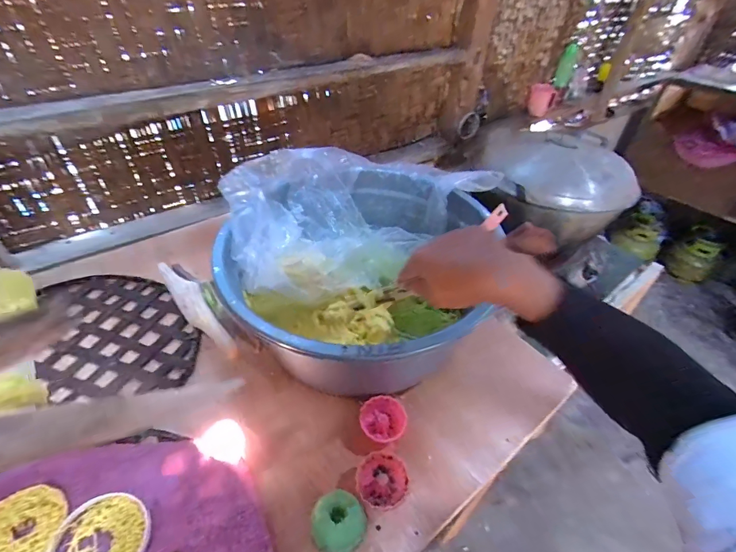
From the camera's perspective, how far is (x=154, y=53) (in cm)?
76.5

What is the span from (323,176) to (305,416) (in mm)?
398

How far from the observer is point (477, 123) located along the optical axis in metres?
1.286

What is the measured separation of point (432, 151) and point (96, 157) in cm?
101.3

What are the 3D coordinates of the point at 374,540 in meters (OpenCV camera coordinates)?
(0.007, 0.295, 0.401)

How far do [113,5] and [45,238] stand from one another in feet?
1.686

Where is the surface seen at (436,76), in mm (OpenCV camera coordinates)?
(226, -664, 1196)

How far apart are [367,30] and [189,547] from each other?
44.21 inches

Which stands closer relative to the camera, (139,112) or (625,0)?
(139,112)

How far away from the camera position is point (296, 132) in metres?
1.005

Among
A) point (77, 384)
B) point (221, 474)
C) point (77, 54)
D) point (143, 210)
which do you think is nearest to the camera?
point (221, 474)

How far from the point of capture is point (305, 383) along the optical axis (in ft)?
1.764

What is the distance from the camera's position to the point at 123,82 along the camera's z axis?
763 mm

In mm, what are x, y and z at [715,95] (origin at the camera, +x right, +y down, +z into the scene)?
(1647, -857, 1710)

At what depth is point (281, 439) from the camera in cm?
47.6

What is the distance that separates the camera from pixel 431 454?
1.543 ft

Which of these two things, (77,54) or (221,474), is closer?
(221,474)

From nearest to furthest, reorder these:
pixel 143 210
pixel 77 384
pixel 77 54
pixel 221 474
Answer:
pixel 221 474 → pixel 77 384 → pixel 77 54 → pixel 143 210

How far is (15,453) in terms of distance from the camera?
7.03 inches

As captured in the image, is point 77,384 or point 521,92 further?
point 521,92

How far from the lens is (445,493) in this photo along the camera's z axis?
432mm

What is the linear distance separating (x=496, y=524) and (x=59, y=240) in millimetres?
1497

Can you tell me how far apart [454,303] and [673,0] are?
2.703 meters
